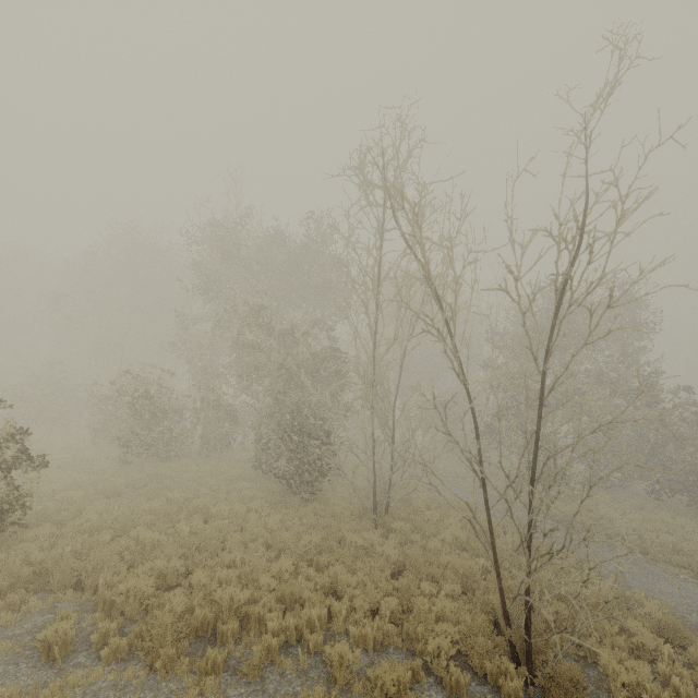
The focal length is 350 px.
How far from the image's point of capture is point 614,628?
277 inches

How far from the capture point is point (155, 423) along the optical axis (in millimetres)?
16547

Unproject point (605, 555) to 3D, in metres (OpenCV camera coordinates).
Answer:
(8.75, 7.04, 11.89)

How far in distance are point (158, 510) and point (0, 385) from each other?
2872 centimetres

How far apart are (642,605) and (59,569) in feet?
45.8

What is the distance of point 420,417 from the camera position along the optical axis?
13.4 meters

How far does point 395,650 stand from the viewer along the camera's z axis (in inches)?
249

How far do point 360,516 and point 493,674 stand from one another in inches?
290

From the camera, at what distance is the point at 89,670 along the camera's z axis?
5258 mm

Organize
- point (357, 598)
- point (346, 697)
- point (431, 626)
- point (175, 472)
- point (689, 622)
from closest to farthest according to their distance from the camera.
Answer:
point (346, 697), point (431, 626), point (357, 598), point (689, 622), point (175, 472)

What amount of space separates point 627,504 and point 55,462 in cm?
2651

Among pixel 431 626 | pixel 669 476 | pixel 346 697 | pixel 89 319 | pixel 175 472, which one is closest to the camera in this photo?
pixel 346 697

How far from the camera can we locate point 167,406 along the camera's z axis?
57.9 feet

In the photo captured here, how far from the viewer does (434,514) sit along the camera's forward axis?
13.4 m

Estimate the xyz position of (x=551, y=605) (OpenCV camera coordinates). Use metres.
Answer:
(4.51, 5.72, 7.78)

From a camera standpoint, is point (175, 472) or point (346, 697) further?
point (175, 472)

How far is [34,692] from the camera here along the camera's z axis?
472 cm

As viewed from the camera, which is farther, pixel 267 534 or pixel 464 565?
pixel 267 534

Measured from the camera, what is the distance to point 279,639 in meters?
6.01

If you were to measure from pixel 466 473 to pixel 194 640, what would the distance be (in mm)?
20399

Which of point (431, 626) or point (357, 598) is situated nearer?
point (431, 626)

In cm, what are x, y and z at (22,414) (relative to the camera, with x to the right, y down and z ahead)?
(-2036, 411, 2175)

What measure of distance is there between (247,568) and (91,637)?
119 inches
